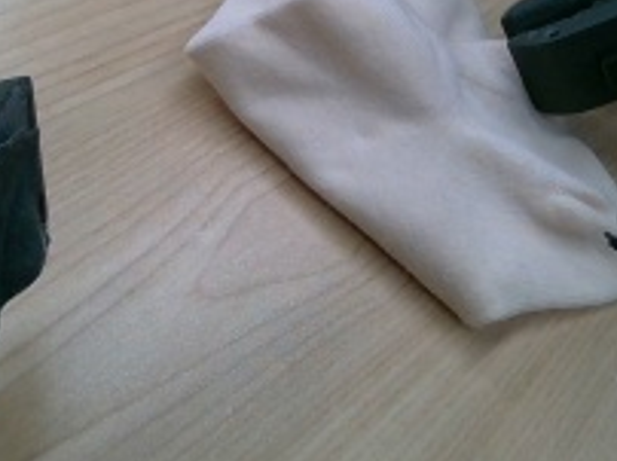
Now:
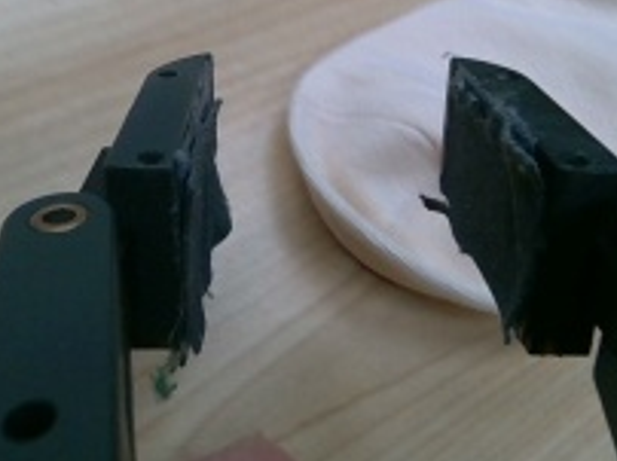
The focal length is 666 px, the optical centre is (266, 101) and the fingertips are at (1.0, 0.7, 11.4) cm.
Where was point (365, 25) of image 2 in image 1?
[142, 31]
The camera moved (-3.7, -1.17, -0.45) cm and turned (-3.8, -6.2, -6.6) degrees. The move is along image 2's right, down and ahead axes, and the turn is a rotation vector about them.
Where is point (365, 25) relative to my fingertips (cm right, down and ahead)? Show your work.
Match in image 1: (142, 31)
Lens distortion: small
Without the rotation = (142, 31) rotated by (3.8, 6.2, 6.6) degrees = (226, -22)
Disparity in x = 226 - 365 = -139 px
Pixels from centre = 226 - 266 = -40 px
Depth = (focal length * move right - pixels from centre * move ahead) / disparity = (666 * (-3.7) - (-40) * (-0.45)) / (-139) = (-2464.2 - 18) / (-139) = -2482.2 / (-139) = 17.9 cm
Right of the camera = (x - centre x) * depth / focal length = (365 - 266) * 17.9 / 666 = 2.7 cm
Down from the camera = (y - centre y) * depth / focal length = (25 - 101) * 17.9 / 666 = -2.0 cm
Offset = (right, down, depth) - fingertips = (2.7, -2.0, 17.9) - (1.0, 0.7, 11.4) = (1.7, -2.7, 6.5) cm
Between the fingers? no
